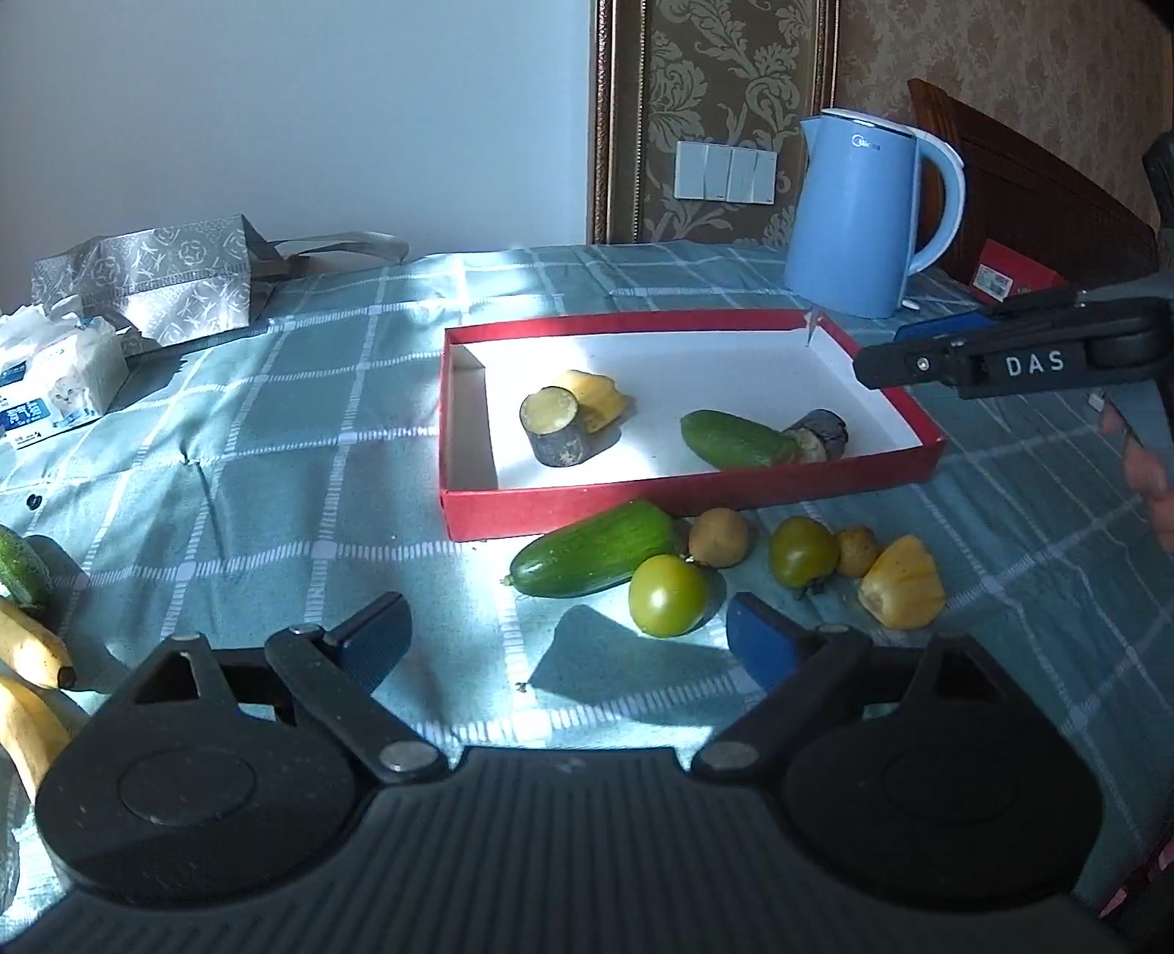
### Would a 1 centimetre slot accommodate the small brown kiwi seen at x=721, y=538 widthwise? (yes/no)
No.

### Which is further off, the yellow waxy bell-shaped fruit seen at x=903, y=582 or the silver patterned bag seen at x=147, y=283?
silver patterned bag

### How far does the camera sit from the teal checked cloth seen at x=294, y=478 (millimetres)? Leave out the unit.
302

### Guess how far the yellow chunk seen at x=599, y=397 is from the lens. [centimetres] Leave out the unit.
33.7

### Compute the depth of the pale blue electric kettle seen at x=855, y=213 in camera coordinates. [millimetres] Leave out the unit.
491

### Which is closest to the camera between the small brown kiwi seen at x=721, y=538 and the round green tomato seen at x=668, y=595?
round green tomato

